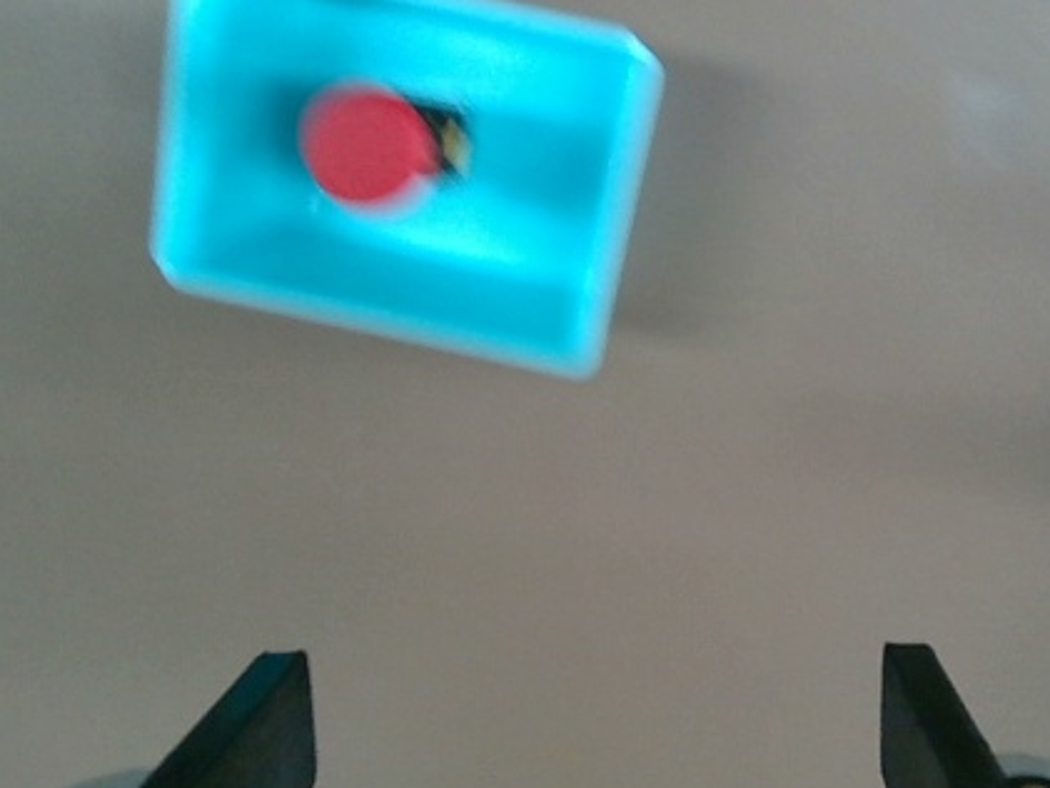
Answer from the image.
- Tell me the width of the red button in the real world. In cm, please.
- 4.0 centimetres.
